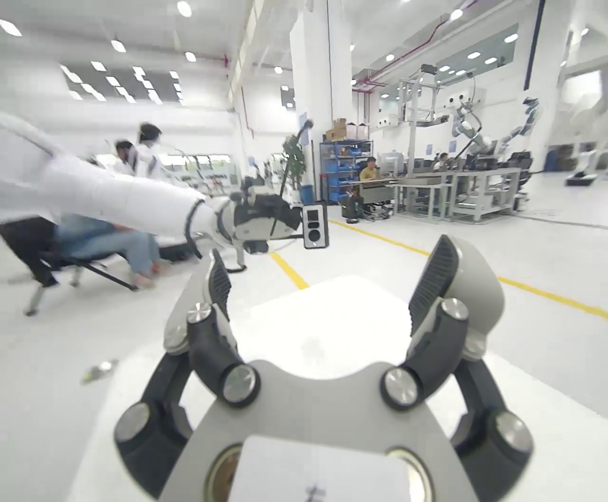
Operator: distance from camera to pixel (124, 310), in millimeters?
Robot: about 1737 millimeters
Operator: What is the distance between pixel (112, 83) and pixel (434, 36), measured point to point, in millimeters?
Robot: about 8197 millimeters
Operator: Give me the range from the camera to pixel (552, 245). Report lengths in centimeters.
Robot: about 243.2 centimeters
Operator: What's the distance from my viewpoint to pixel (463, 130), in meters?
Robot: about 3.174 meters
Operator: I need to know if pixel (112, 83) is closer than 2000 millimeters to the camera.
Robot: no
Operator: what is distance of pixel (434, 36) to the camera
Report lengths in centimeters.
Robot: about 535.8 centimeters
